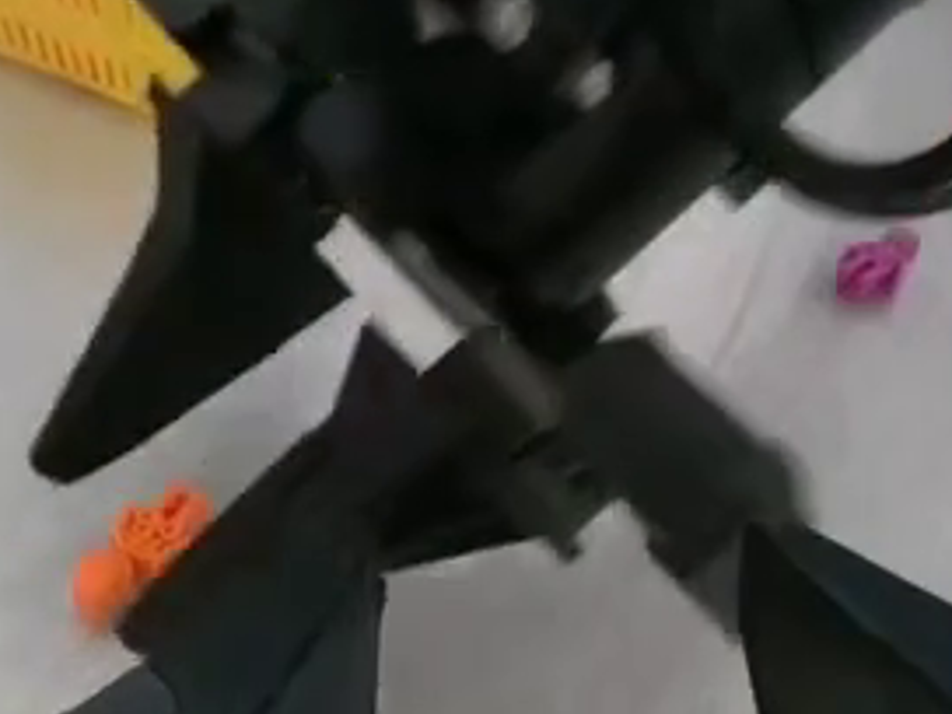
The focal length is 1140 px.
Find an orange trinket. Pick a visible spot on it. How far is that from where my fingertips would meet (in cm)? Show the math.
Where the fingertips would meet: at (560, 574), depth ~ 11.0 cm
Orange trinket: at (141, 544), depth ~ 24.6 cm
Ahead = object depth - fingertip depth = 24.6 - 11.0 = 13.6 cm
Right of the fingertips ~ -7.8 cm
Down from the fingertips ~ 1.7 cm
Total distance = sqrt(ahead**2 + right**2 + down**2) = sqrt(13.6**2 + (-7.8)**2 + 1.7**2) = 15.8 cm
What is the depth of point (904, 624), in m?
0.08
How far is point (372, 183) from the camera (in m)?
0.18
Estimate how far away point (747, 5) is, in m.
0.16
